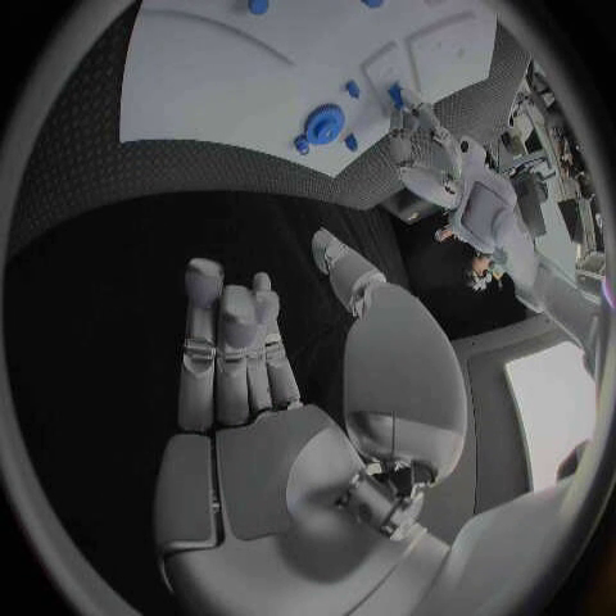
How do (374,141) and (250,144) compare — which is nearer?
(250,144)

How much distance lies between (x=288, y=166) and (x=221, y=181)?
0.395 feet

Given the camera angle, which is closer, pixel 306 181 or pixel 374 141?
pixel 374 141

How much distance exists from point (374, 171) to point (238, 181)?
370 millimetres

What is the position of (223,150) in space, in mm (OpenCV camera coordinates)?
(-105, -167, 180)

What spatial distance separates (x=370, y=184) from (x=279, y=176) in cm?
34.5

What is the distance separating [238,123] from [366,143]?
0.25m

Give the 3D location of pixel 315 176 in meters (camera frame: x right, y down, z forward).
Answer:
(0.027, -0.234, 0.344)

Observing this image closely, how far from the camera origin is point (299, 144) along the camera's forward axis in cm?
21.3

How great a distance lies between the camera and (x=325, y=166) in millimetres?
316

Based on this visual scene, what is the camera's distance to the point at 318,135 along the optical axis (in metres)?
0.20

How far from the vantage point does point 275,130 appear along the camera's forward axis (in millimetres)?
186

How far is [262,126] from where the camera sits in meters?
0.17

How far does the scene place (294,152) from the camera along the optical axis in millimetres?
244

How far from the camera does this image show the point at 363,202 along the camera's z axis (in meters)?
0.63

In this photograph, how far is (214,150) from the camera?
0.17m

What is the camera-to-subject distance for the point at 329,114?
0.18 m

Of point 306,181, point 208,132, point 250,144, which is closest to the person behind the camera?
point 208,132

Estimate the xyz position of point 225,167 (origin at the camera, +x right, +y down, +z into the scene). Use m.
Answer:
(-0.115, -0.166, 0.209)

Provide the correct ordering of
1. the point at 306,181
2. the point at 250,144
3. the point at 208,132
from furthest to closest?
the point at 306,181 > the point at 250,144 > the point at 208,132

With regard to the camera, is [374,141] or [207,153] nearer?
[207,153]

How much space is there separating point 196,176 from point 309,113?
0.566 feet

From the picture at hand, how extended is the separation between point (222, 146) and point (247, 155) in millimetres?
44
